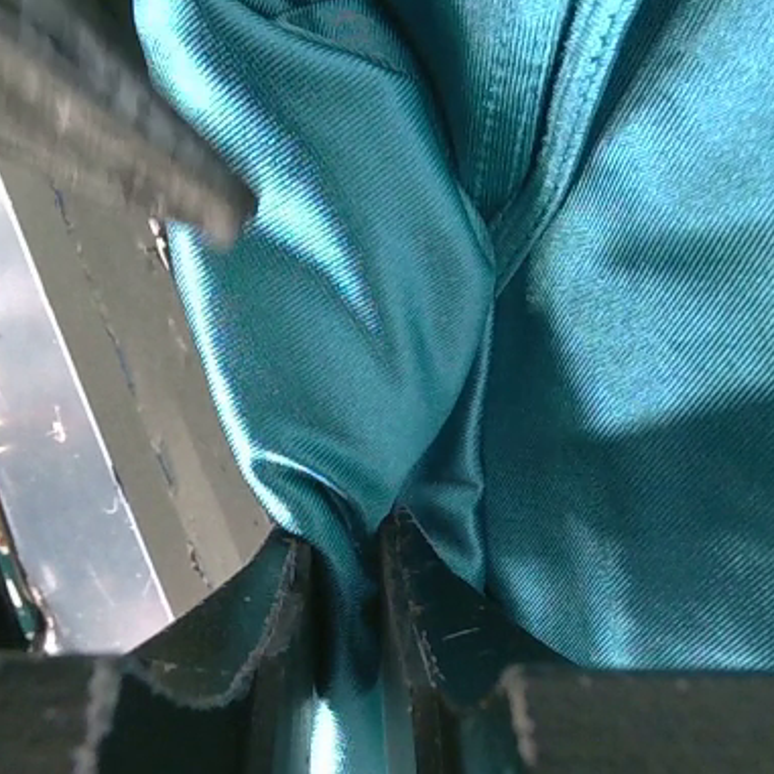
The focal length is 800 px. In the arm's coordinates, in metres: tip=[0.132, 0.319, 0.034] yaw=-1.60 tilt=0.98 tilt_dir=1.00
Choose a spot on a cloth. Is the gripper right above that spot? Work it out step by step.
Cloth: pixel (612, 275)
Where the gripper would land: (431, 476)
Gap right in the image ≈ 0.037 m
Gap up in the image ≈ 0.050 m
Image right, in the arm's axes = (cos(yaw), sin(yaw)) = (cos(-1.60), sin(-1.60)) = (-0.029, -1.000)
Image up, in the arm's axes = (-sin(yaw), cos(yaw)) = (1.000, -0.029)
Move = gap right × image right + gap up × image up = 0.037 × (-0.029, -1.000) + 0.050 × (1.000, -0.029) = (0.049, -0.038) m
Target = tip + move = (0.132, 0.319) + (0.049, -0.038) = (0.181, 0.281) m
Length of the move = √(0.049² + (-0.038)²) = 0.062 m
Lined up (within 0.02 m)? 0.062 ≥ 0.02, so no
